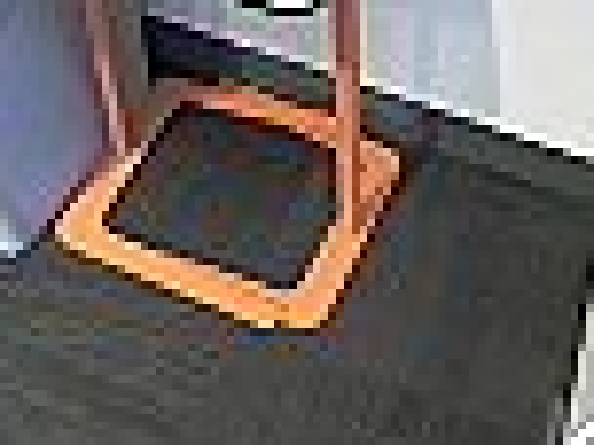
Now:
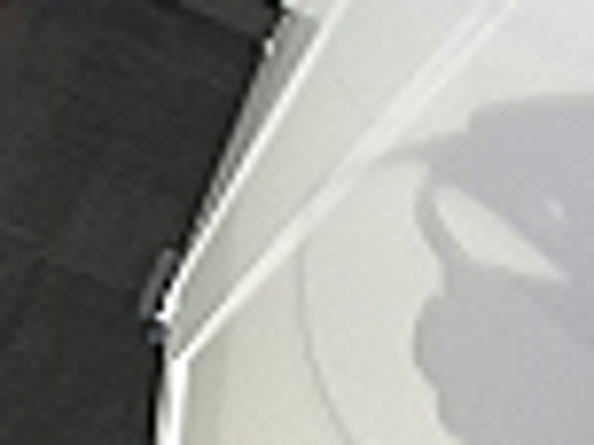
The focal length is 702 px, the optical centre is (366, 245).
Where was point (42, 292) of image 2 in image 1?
[461, 436]
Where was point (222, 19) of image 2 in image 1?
[567, 190]
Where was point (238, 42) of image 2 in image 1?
[583, 209]
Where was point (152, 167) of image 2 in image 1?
[531, 323]
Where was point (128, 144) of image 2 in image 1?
[509, 304]
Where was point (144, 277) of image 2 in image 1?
[542, 423]
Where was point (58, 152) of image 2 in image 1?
[455, 314]
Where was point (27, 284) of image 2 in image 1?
[448, 430]
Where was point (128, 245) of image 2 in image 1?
[524, 393]
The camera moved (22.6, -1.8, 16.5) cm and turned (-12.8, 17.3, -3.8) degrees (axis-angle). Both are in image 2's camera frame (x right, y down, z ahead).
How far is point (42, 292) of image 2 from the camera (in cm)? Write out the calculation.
Match in image 1: (461, 436)
Lens distortion: small
With the camera's turn undone = (461, 436) rotated by (12.8, -17.3, 3.8) degrees = (240, 273)
Disparity in x = 240 − 42 = 198 px
Pixels from centre = 240 − 366 = -126 px
Depth = (focal length × move right − pixels from centre × move ahead) / disparity = (702 × 22.6 − (-126) × 16.5) / 198 = (15865.2 − (-2079)) / 198 = 17944.2 / 198 = 90.6 cm
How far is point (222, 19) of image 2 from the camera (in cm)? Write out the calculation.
Match in image 1: (567, 190)
Lens distortion: small
With the camera's turn undone = (567, 190) rotated by (12.8, -17.3, 3.8) degrees = (361, 38)
Disparity in x = 361 − 222 = 139 px
Pixels from centre = 361 − 366 = -5 px
Depth = (focal length × move right − pixels from centre × move ahead) / disparity = (702 × 22.6 − (-5) × 16.5) / 139 = (15865.2 − (-82.5)) / 139 = 15947.7 / 139 = 114.7 cm
